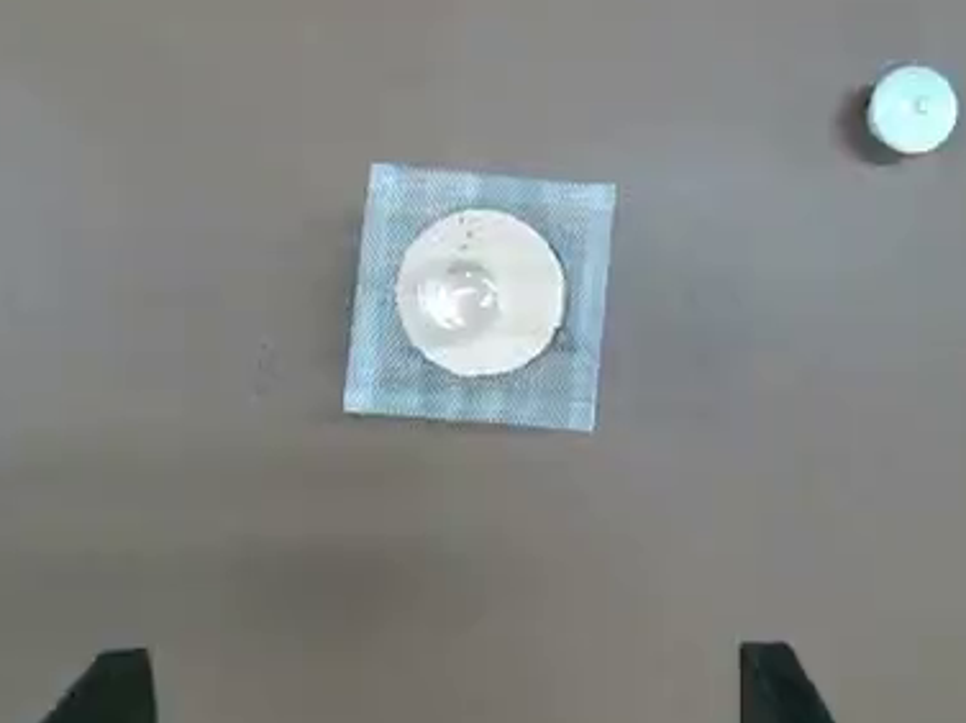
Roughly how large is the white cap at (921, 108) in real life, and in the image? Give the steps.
Physical span ≈ 5.2 cm
Edges: (869, 108), (957, 108)
Apparent span = 957 − 869 = 88 px
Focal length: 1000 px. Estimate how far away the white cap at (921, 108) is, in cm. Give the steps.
Depth = focal length × physical span ÷ apparent span = 1000 × 5.2 ÷ 88 = 59.1 cm
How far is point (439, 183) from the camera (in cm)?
50.7
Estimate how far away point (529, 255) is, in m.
0.496
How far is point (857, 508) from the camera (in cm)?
62.2
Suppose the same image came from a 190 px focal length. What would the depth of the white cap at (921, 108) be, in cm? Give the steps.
Depth = focal length × physical span ÷ apparent span = 190 × 5.2 ÷ 88 = 11.2 cm
